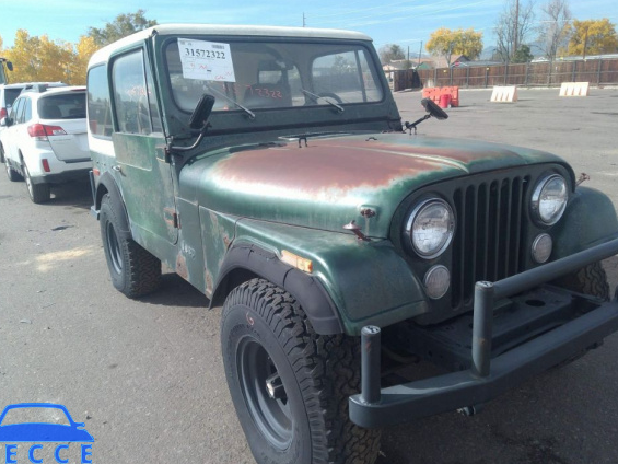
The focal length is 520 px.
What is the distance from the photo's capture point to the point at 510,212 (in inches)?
90.1

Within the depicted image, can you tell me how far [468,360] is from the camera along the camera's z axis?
188 cm

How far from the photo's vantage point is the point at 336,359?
6.29 ft

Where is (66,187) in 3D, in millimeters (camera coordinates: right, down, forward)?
(-4670, -851, 9992)

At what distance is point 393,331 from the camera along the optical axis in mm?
2217

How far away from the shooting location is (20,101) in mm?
9189

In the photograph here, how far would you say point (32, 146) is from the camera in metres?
7.93

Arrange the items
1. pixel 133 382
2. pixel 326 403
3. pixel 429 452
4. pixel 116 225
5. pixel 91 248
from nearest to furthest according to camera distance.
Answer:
pixel 326 403, pixel 429 452, pixel 133 382, pixel 116 225, pixel 91 248

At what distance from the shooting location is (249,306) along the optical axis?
2130 mm

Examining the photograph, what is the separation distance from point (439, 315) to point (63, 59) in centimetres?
3019

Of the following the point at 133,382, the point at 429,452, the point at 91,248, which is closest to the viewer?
the point at 429,452

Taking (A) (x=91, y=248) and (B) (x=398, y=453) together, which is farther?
(A) (x=91, y=248)

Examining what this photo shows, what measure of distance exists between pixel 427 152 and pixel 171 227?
5.50 feet

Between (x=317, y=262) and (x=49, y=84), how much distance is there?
12107mm

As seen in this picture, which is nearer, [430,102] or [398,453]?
[398,453]

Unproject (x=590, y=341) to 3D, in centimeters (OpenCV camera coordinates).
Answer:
(112, 44, 207)

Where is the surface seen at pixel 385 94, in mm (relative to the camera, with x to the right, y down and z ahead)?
(562, -1007, 3818)

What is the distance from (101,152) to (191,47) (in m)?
1.83

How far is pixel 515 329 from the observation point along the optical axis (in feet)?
6.93

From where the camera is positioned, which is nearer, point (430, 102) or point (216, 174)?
point (216, 174)

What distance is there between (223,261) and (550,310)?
1.48 metres

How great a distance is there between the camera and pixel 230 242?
2521 millimetres

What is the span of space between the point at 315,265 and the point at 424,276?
17.8 inches
